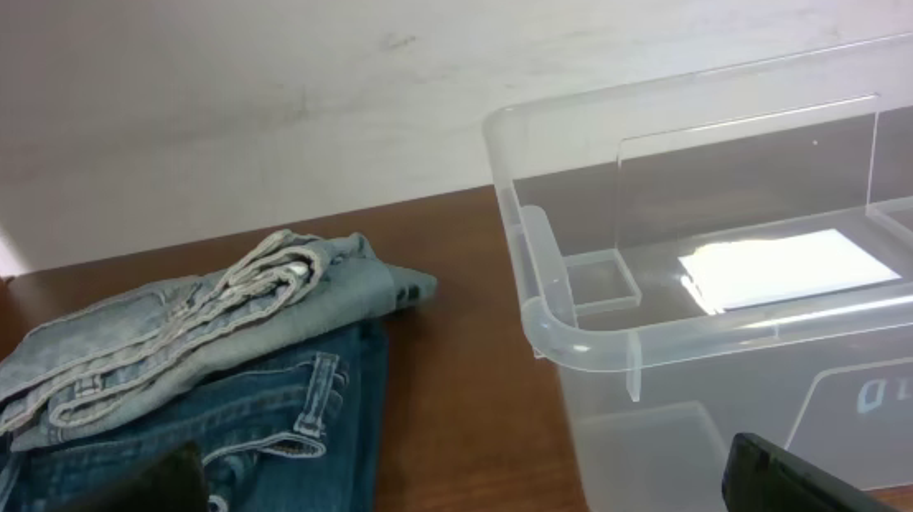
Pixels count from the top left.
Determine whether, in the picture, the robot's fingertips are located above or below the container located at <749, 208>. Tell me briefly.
The robot's fingertips appear below the container located at <749, 208> in the picture.

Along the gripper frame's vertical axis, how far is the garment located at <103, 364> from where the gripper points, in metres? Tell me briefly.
Shift 0.113m down.

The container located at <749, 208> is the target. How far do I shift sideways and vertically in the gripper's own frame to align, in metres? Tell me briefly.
Move the gripper 0.232m to the right and 0.071m down.

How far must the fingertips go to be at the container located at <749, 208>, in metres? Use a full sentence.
The gap between the jaw tips and the container located at <749, 208> is about 0.426m.

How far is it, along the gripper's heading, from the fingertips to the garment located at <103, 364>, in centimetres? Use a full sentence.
To be level with the garment located at <103, 364>, the gripper must still advance 18.8cm.

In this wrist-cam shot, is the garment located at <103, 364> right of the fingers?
Nope

